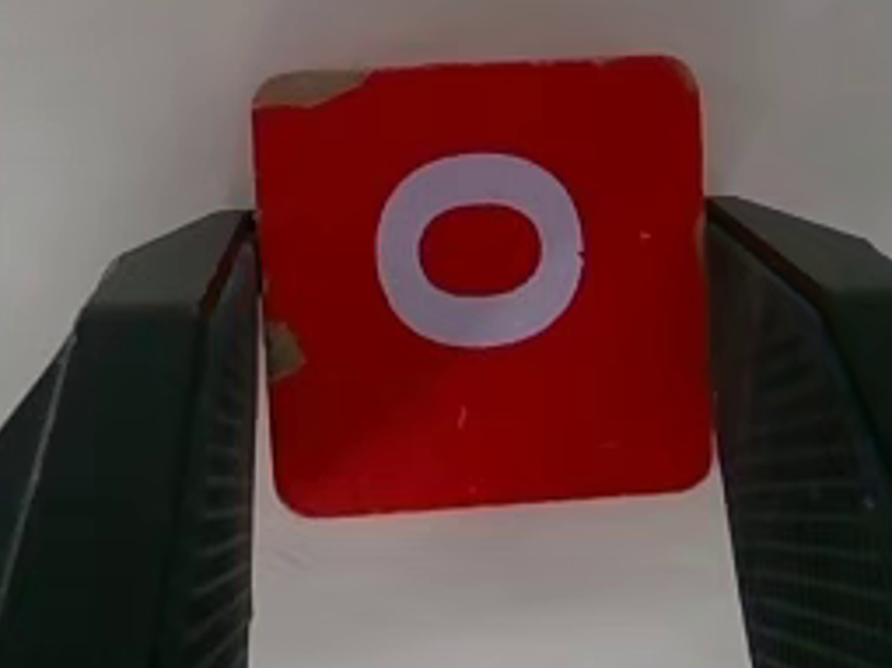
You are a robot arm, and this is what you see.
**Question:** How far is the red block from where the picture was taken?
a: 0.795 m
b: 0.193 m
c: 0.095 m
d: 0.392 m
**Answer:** c

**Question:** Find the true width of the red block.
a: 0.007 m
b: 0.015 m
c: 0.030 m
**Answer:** c

